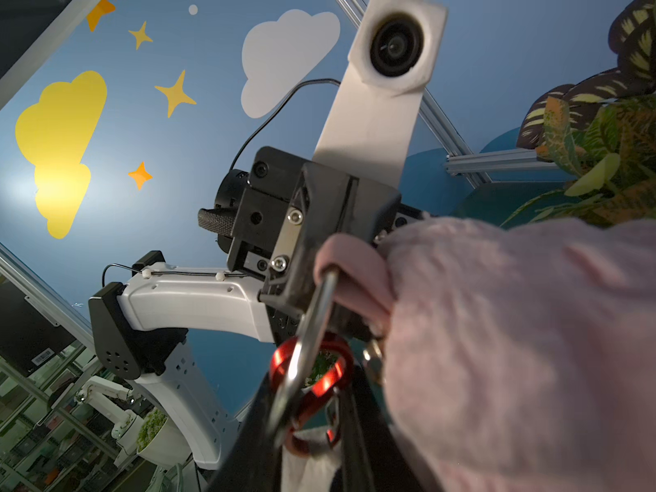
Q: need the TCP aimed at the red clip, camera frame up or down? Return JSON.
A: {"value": "up"}
